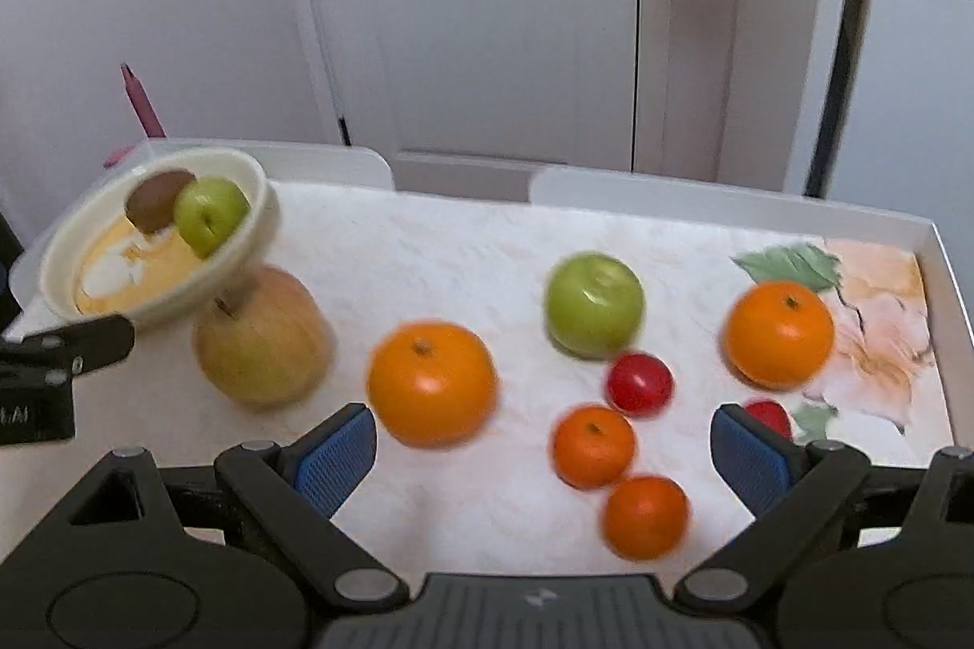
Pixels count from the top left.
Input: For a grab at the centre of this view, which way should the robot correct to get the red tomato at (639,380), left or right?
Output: right
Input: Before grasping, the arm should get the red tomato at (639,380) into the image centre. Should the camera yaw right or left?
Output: right
